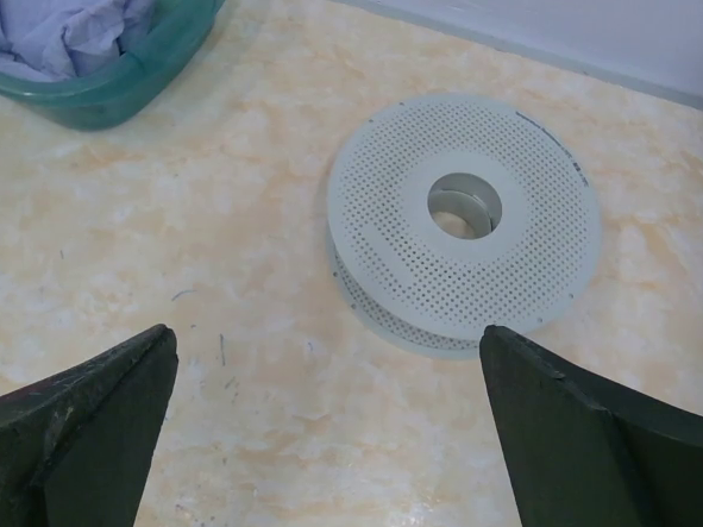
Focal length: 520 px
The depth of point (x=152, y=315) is 39.2 centimeters.
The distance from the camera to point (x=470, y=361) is 39.7 centimeters.
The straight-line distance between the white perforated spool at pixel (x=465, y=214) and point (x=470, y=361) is 11.7 centimeters.
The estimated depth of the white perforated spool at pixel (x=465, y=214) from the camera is 42.1 centimeters.
